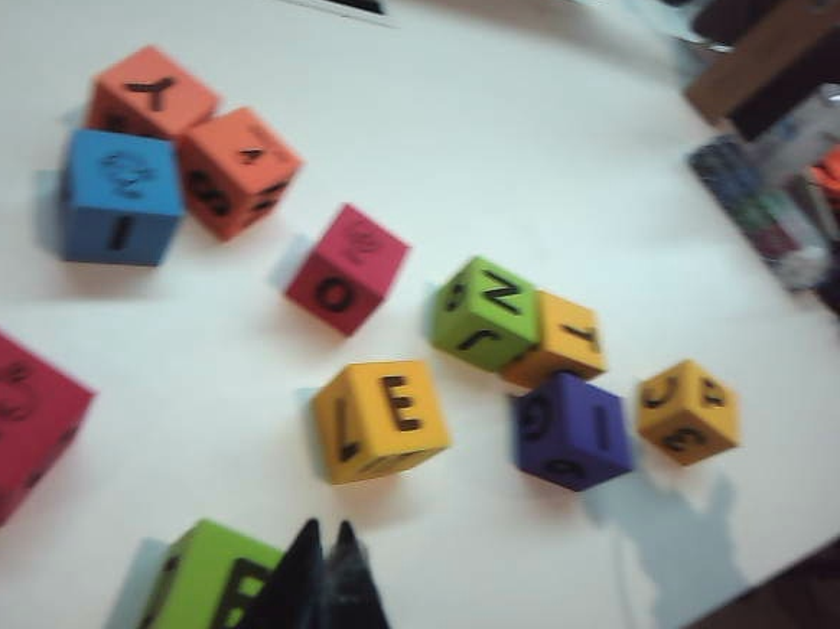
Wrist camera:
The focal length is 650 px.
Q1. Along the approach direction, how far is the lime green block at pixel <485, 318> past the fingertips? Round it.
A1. 29 cm

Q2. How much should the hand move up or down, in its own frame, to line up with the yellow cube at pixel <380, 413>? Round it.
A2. down: 14 cm

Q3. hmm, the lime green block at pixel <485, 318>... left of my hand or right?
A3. right

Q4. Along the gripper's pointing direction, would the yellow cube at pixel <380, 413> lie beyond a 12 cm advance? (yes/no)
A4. yes

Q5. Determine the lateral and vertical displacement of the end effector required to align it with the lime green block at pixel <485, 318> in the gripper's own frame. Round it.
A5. right: 7 cm and down: 14 cm

